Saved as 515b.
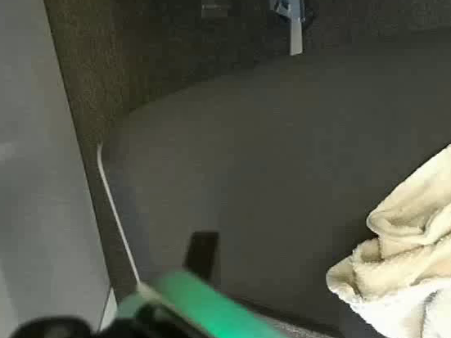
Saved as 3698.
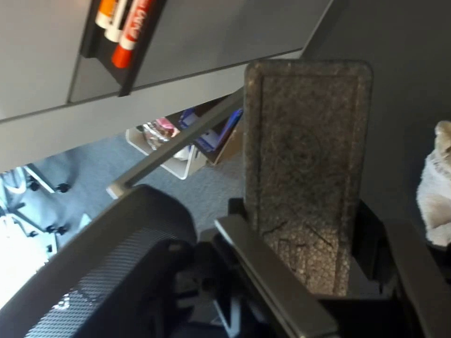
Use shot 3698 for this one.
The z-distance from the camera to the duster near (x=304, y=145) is 14.3 cm.
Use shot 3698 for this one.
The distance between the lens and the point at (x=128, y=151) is 181.8 cm.
